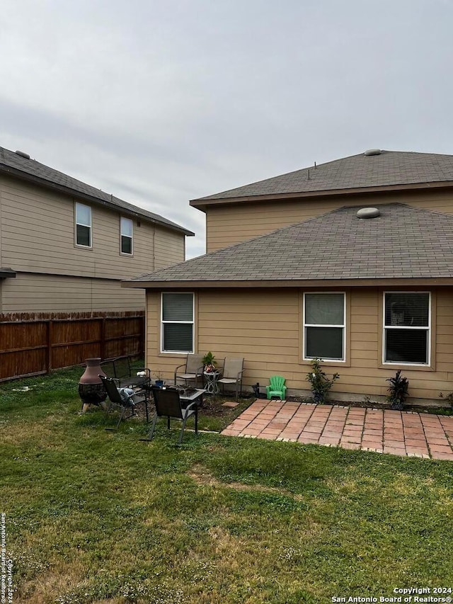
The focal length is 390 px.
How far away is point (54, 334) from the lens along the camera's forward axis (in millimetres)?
11070

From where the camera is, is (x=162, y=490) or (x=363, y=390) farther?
(x=363, y=390)

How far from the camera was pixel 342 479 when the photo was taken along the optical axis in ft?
14.2

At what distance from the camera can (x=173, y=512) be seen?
363 cm

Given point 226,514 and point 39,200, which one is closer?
point 226,514

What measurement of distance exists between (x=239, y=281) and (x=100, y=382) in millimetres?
3405

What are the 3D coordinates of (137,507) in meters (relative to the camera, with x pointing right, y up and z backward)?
(-0.85, -1.97, -3.70)

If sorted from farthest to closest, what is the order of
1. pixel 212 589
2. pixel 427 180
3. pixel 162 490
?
pixel 427 180 > pixel 162 490 > pixel 212 589

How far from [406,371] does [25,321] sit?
9185 millimetres

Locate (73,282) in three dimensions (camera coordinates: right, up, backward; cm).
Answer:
(-522, 68, -1312)

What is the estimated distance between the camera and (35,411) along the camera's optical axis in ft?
23.6

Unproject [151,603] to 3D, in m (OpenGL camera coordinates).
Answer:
(-0.48, -1.96, -2.50)

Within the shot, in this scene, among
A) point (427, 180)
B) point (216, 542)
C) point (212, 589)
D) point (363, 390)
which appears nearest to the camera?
point (212, 589)

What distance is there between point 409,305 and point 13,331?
30.5ft

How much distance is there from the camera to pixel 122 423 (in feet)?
21.1

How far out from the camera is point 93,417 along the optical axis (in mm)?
6699

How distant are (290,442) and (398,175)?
28.5ft

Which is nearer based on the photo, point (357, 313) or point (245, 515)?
point (245, 515)

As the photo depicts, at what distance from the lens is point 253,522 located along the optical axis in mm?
3475

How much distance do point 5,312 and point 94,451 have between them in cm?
692

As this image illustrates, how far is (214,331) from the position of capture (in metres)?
8.87

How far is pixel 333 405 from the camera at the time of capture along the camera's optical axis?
25.1 feet

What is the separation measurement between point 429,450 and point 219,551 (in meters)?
3.55
